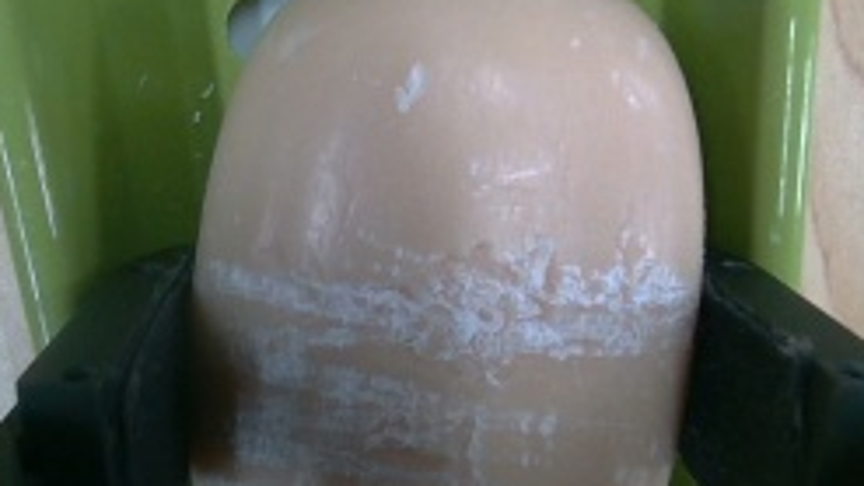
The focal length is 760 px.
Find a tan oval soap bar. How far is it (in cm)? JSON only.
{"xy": [452, 239], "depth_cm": 6.0}
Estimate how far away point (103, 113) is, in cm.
9.0
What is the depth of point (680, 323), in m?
0.069
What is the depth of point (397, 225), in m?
0.061
